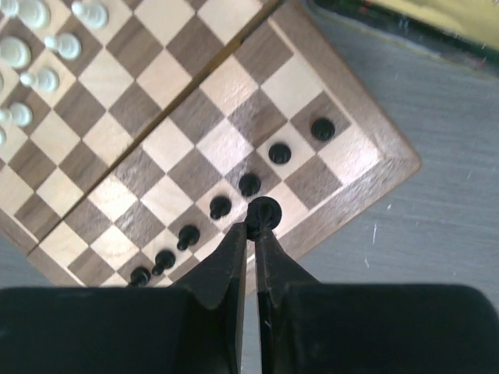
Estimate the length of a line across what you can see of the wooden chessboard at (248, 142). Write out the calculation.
Physical span ≈ 29.3 cm
Opposite edges: (6, 142), (407, 142)
Span in the image = 407 − 6 = 401 px
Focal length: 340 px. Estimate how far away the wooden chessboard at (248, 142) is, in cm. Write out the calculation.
Distance = focal length × physical span ÷ span in the image = 340 × 29.3 ÷ 401 = 24.8 cm
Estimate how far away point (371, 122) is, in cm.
22.6
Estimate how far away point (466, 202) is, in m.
0.259
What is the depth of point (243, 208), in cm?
25.1
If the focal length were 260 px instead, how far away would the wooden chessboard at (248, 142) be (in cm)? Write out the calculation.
Distance = focal length × physical span ÷ span in the image = 260 × 29.3 ÷ 401 = 19.0 cm
